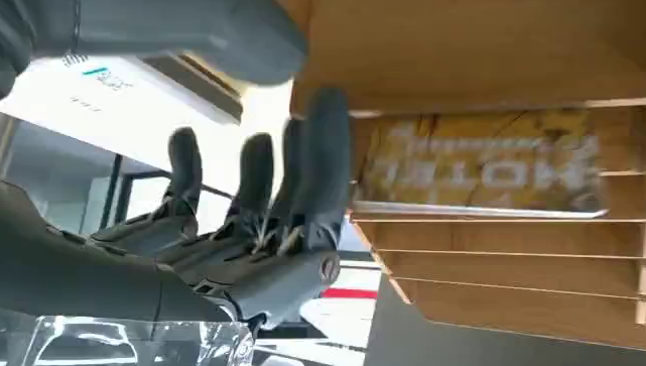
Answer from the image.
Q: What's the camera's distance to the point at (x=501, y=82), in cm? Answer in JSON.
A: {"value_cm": 10.6}
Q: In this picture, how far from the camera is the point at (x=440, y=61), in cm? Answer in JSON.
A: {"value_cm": 11.4}
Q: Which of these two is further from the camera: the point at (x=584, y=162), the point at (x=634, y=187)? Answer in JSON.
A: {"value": "point at (x=634, y=187)"}
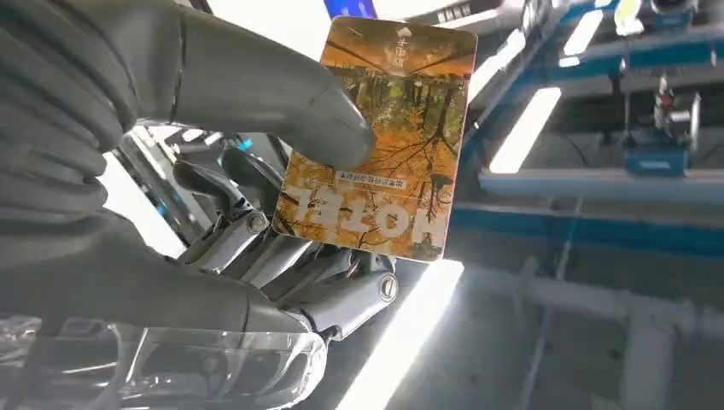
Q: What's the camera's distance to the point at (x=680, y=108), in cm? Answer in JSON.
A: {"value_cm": 178.5}
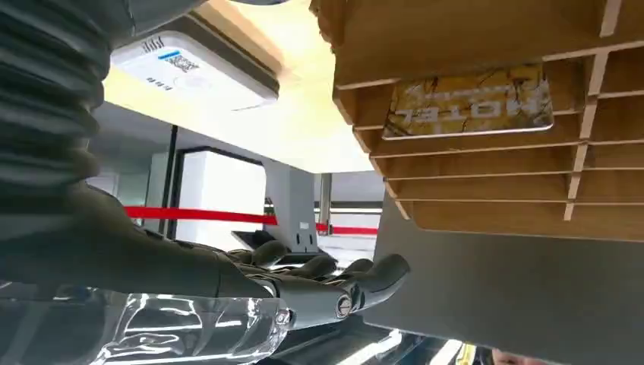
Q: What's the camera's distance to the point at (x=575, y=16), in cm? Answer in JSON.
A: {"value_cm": 10.4}
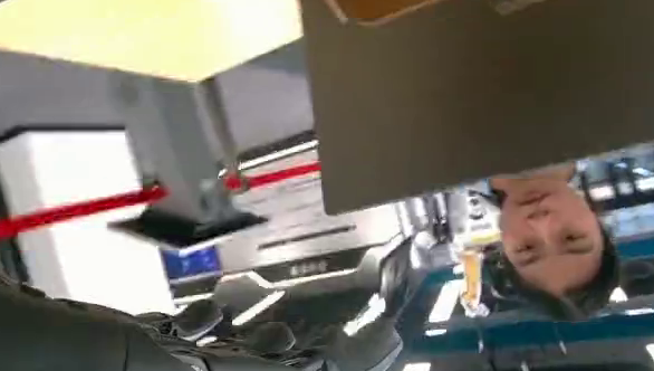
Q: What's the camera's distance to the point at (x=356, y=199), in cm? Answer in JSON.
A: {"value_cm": 37.4}
